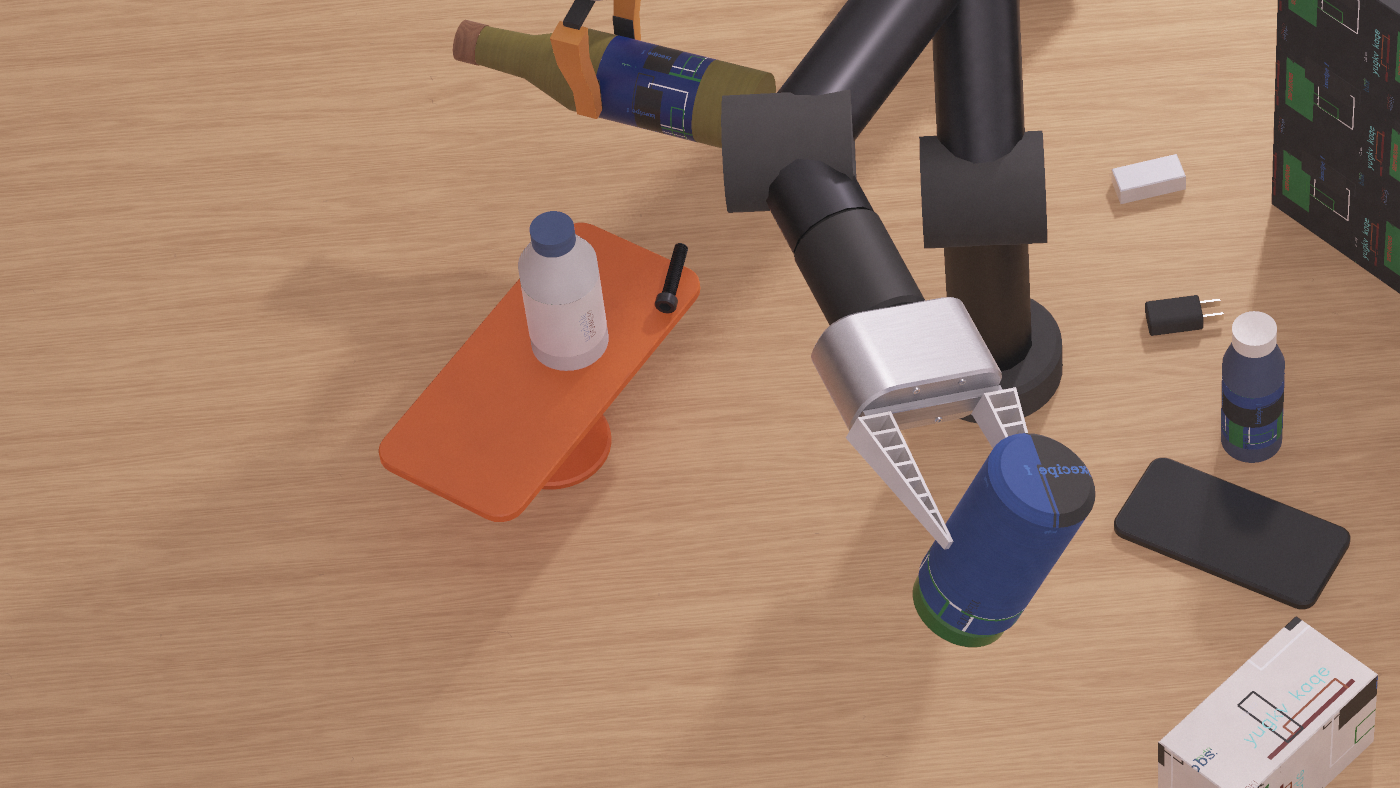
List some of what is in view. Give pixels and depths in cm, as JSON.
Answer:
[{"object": "phone", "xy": [1232, 533], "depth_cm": 304.7}, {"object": "charger", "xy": [1179, 314], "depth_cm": 315.9}]

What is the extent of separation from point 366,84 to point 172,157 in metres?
0.156

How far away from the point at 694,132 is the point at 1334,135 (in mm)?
446

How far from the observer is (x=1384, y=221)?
3.133 m

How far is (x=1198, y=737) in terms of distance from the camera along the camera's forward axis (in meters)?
2.863

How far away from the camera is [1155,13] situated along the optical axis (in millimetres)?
3362

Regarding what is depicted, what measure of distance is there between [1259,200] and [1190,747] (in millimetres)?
536

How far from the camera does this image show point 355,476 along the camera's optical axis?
3.148 metres

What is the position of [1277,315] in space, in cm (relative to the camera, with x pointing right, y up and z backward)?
(40.8, 5.5, -317.2)

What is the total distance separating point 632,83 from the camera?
3.158 metres

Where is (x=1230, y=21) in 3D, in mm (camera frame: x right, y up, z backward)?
(396, 278, -3351)

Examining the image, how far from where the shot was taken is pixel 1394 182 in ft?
10.150

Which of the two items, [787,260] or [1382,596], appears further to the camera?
[787,260]

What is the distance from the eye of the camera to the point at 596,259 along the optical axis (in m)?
3.027

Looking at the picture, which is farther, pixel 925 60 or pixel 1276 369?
pixel 925 60

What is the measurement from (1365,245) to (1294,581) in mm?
286

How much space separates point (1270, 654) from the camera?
2.898 metres
